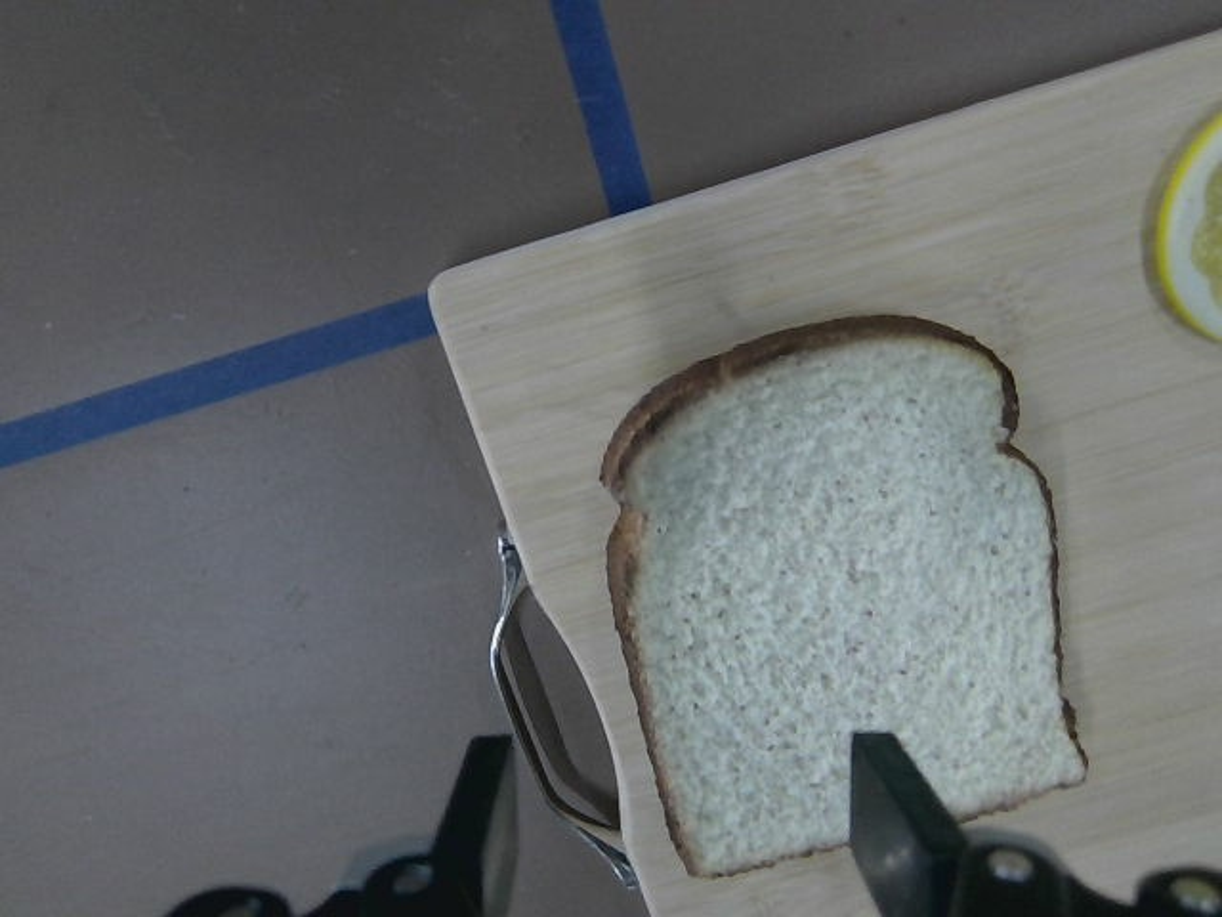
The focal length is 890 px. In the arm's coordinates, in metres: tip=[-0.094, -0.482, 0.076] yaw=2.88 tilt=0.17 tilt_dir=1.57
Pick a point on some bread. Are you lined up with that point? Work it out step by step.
Bread: pixel (833, 543)
Going straight down, the gripper lands at: (655, 647)
Offset right in the image ≈ 0.041 m
Offset up in the image ≈ 0.024 m
Image right, in the arm's axes = (cos(yaw), sin(yaw)) = (cos(2.88), sin(2.88)) = (-0.966, 0.259)
Image up, in the arm's axes = (-sin(yaw), cos(yaw)) = (-0.259, -0.966)
Move = offset right * image right + offset up * image up = 0.041 * (-0.966, 0.259) + 0.024 * (-0.259, -0.966) = (-0.046, -0.013) m
Goal = tip + move = (-0.094, -0.482) + (-0.046, -0.013) = (-0.140, -0.495) m
Length of the move = sqrt((-0.046)^2 + (-0.013)^2) = 0.048 m
Lined up (within 0.02 m)? 0.048 >= 0.02, so no
